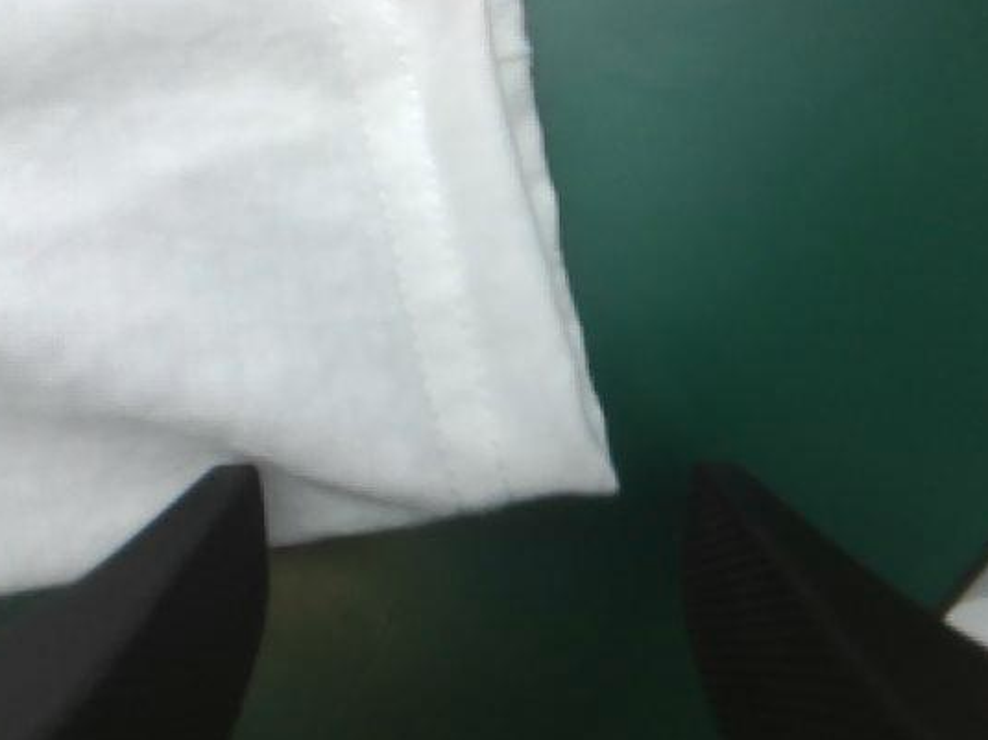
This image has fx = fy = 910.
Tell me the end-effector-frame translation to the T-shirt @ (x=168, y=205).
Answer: 38mm left, 42mm up, 7mm forward
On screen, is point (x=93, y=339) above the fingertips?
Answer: yes
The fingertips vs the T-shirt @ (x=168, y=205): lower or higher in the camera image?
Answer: lower
